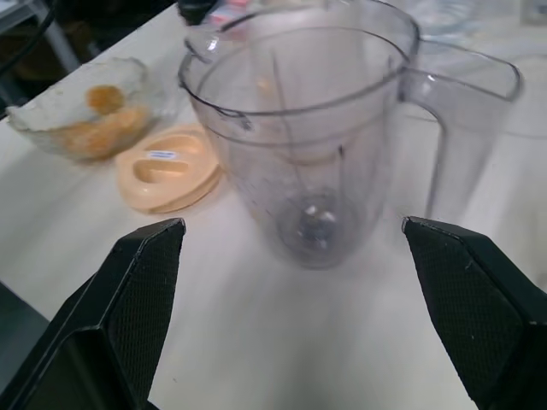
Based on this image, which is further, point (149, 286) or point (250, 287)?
point (250, 287)

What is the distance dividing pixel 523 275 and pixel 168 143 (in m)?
0.41

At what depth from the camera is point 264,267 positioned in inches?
11.75

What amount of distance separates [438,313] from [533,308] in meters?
0.03

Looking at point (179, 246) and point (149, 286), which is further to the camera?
point (179, 246)

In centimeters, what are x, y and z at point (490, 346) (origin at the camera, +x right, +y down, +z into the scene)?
(4.2, 2.7, 6.4)

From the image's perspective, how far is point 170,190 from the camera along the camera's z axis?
0.37 metres

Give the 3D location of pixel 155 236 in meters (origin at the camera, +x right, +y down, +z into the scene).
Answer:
(-0.026, 0.007, 0.078)

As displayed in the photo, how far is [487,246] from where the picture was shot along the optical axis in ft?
0.23

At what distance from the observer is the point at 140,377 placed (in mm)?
66

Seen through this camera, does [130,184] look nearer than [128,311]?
No

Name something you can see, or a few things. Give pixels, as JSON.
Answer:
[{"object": "clear glass bowl", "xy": [78, 115]}]

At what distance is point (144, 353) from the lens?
6.8cm

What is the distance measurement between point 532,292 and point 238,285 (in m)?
0.25

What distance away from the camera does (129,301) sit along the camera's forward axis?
63mm

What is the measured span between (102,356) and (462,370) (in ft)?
0.24

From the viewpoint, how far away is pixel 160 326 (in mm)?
77

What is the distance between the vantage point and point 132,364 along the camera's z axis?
6.3cm
